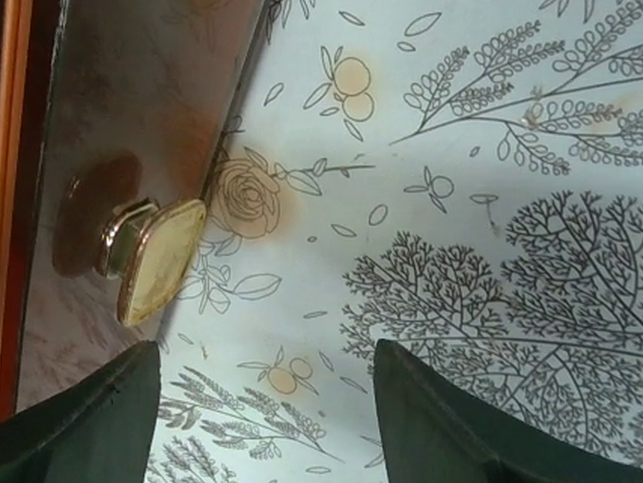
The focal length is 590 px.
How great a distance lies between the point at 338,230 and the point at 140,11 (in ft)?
0.271

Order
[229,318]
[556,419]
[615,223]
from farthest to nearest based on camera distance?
[229,318]
[556,419]
[615,223]

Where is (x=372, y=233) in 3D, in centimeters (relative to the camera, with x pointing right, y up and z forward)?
(1.4, 0.2, 17.1)

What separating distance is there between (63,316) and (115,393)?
6.0 centimetres

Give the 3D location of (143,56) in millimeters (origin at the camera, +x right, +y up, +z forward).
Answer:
(-38, 39, 126)

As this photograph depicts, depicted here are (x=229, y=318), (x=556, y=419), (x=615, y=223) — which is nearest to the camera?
(x=615, y=223)

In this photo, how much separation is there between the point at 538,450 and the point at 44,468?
65 mm

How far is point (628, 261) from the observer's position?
0.143 meters

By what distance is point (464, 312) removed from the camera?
0.166 meters

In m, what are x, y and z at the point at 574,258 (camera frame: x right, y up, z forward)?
(0.061, -0.004, 0.148)

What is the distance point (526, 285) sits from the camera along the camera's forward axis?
15.6cm

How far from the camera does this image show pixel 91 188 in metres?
0.135

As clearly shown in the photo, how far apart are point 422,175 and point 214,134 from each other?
60 millimetres

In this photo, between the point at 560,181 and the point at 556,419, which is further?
the point at 556,419

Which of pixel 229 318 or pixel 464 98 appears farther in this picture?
pixel 229 318

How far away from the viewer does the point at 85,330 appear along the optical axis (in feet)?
0.545

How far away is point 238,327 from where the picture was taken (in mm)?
207

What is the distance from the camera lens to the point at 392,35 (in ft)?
0.488

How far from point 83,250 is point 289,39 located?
0.078 meters

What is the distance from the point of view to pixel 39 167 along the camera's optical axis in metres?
0.118

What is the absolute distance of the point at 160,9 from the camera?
12.2 cm

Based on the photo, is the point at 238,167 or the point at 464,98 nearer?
the point at 464,98

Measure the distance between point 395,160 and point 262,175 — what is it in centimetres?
4.3
